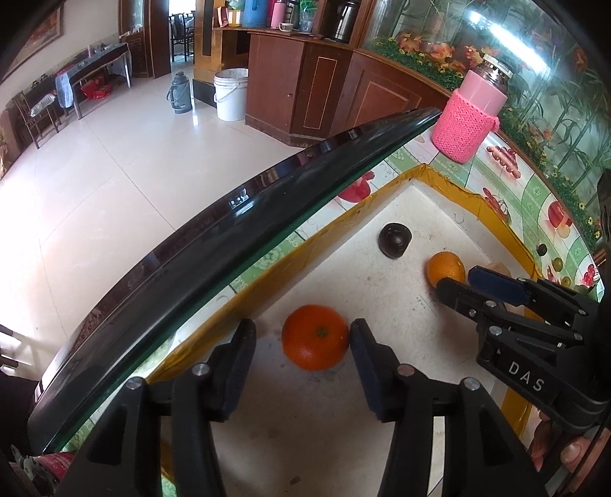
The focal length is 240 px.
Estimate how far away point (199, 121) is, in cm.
140.8
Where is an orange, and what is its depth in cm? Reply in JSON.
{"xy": [315, 333], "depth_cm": 10.6}
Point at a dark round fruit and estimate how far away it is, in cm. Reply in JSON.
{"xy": [393, 240], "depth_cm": 15.5}
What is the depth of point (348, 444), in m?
0.103
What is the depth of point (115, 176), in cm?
106.6
